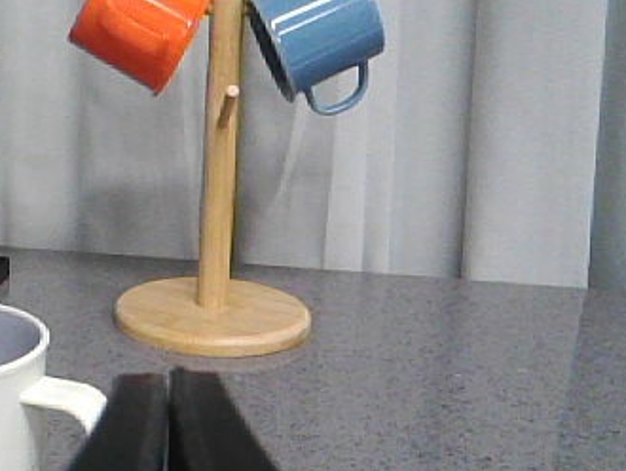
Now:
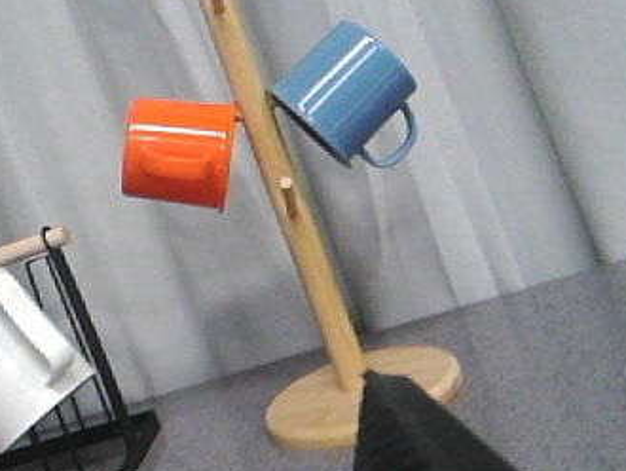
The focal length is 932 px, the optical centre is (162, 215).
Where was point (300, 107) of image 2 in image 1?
[272, 24]
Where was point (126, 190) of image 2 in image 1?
[73, 36]
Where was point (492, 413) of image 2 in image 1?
[327, 370]
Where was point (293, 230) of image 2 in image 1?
[215, 139]
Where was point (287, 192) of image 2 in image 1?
[228, 101]
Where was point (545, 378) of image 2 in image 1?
[383, 358]
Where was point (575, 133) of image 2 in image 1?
[491, 153]
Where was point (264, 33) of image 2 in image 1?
out of view
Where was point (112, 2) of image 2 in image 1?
out of view
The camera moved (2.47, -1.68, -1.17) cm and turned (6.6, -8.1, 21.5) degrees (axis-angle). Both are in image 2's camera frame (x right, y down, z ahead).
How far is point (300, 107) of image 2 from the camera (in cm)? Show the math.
Match in image 1: (272, 24)
Lens distortion: small
Corrected for the turn = (272, 24) rotated by (-6.6, 8.1, -21.5) degrees = (343, 77)
Parallax in x = 343 − 300 = 43 px
Pixels from centre = 343 − 162 = 181 px
Depth = (focal length × move right − pixels from centre × move ahead) ÷ parallax = (932 × 2.47 − 181 × (-1.17)) ÷ 43 = (2302.04 − (-211.77)) ÷ 43 = 2513.81 ÷ 43 = 58.5 cm
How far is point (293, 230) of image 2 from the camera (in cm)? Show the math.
Match in image 1: (215, 139)
Lens distortion: small
Corrected for the turn = (215, 139) rotated by (-6.6, 8.1, -21.5) degrees = (334, 205)
Parallax in x = 334 − 293 = 41 px
Pixels from centre = 334 − 162 = 172 px
Depth = (focal length × move right − pixels from centre × move ahead) ÷ parallax = (932 × 2.47 − 172 × (-1.17)) ÷ 41 = (2302.04 − (-201.24)) ÷ 41 = 2503.28 ÷ 41 = 61.1 cm
